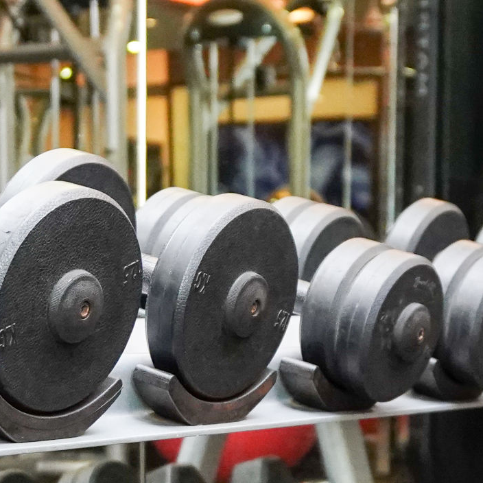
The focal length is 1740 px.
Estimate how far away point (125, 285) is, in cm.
130.6
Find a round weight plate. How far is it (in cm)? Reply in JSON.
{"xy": [50, 296], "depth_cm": 126.4}
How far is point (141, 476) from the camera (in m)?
2.19
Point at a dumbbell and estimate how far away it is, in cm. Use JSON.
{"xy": [1, 276], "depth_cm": 123.8}
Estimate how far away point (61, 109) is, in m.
2.16
